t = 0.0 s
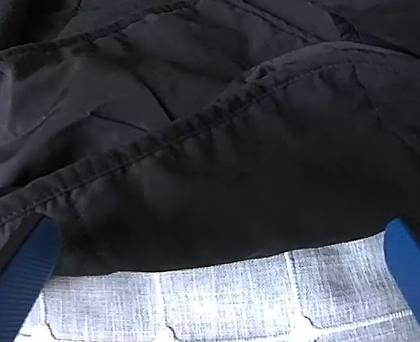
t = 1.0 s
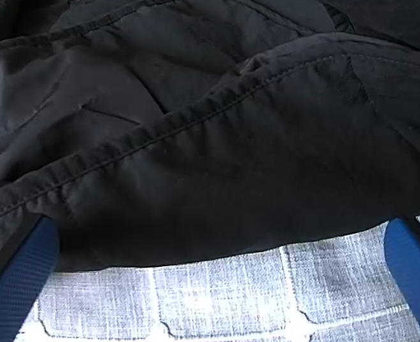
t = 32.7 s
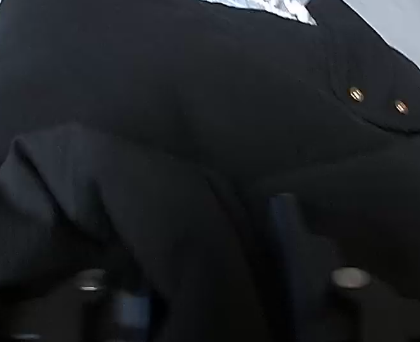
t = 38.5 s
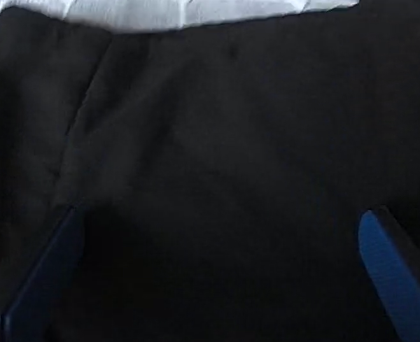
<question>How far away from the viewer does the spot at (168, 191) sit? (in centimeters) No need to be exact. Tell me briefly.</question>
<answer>Somewhere near 13 centimetres.</answer>
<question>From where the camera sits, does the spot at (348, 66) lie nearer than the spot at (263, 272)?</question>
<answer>nope</answer>
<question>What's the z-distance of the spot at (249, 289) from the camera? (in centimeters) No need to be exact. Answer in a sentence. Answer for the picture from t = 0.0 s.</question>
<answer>That's 21 centimetres.</answer>
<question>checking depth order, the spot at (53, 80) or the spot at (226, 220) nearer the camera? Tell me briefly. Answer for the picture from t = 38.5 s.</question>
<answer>Closer: the spot at (226, 220)</answer>
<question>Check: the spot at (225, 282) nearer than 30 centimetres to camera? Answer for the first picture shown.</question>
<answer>yep</answer>
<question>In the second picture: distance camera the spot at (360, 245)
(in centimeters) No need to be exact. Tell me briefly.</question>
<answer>Estimated at 22 centimetres.</answer>
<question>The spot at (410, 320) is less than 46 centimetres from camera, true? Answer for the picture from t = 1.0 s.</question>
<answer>yep</answer>
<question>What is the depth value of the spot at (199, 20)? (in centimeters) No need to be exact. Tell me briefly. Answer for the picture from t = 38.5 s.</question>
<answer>About 19 centimetres from the camera.</answer>
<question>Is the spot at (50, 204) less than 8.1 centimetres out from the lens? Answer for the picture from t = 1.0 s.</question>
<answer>nope</answer>
